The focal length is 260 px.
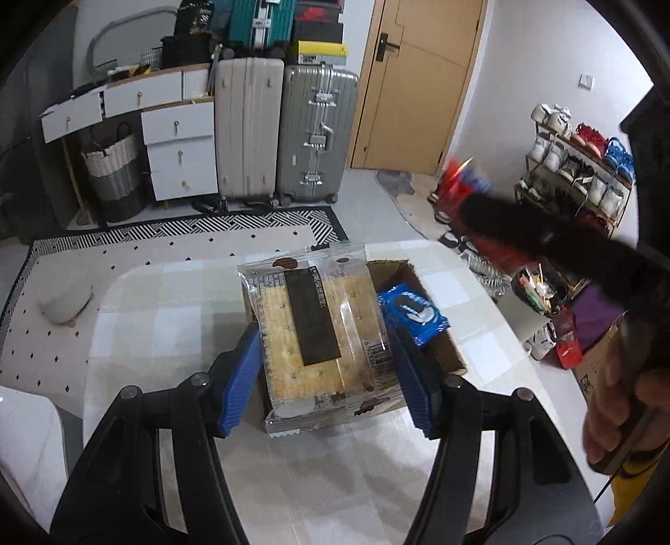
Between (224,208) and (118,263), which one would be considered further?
(224,208)

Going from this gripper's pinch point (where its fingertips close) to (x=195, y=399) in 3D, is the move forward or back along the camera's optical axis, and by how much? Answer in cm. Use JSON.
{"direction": "back", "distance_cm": 6.5}

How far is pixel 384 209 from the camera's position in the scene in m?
1.66

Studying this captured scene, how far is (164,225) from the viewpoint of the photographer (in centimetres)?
124.2

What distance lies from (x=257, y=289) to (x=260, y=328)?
2.4 cm

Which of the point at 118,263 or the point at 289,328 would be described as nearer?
the point at 289,328

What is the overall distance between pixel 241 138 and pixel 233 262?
3.133 ft

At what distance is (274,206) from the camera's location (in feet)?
4.77

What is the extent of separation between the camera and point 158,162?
3.573 feet

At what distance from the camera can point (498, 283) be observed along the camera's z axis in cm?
124.8

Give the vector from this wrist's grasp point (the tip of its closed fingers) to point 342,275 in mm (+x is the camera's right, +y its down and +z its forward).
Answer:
(9, -29, 14)

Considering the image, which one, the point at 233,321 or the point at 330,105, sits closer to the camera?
the point at 233,321

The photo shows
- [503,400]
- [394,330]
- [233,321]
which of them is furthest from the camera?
[233,321]

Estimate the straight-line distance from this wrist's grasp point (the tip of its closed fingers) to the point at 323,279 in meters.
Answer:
0.03

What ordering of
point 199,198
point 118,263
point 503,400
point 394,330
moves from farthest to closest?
point 199,198 → point 118,263 → point 394,330 → point 503,400

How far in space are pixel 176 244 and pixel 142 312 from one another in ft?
3.10

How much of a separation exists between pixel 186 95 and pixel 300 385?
4.408ft

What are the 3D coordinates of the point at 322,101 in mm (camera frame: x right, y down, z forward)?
(-23, -798, 1080)

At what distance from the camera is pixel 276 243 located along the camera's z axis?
125.7cm

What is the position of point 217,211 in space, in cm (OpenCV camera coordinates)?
(-64.1, -31.1, 138.2)

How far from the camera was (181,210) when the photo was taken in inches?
53.17

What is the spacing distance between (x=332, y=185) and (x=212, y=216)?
71.0cm

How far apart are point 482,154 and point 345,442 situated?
2.58 meters

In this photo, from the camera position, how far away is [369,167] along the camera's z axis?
2.19 m

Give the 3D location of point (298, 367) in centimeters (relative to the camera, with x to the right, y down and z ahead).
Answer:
(-1.3, 4.9, 11.4)

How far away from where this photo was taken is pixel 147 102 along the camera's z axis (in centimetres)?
82.5

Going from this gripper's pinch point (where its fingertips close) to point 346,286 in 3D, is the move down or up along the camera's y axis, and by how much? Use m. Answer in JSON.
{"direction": "up", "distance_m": 0.023}
